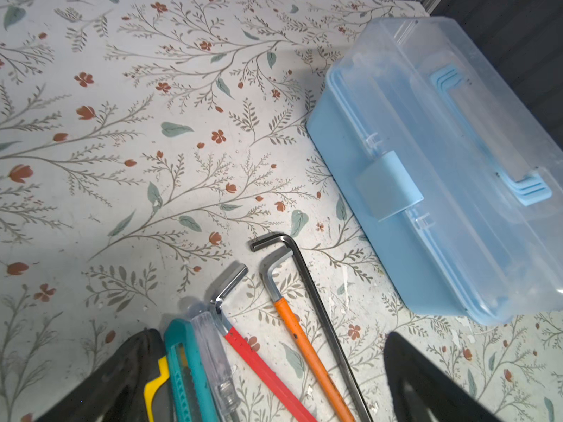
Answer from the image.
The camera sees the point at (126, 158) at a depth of 21.7 cm.
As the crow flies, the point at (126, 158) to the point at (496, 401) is 44.7 cm.
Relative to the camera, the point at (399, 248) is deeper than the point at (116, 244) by 5.8 cm.
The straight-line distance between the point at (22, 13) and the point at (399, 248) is 45.0 cm.
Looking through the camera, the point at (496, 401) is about 26.9 cm away.
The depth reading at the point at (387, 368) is 9.5 cm.
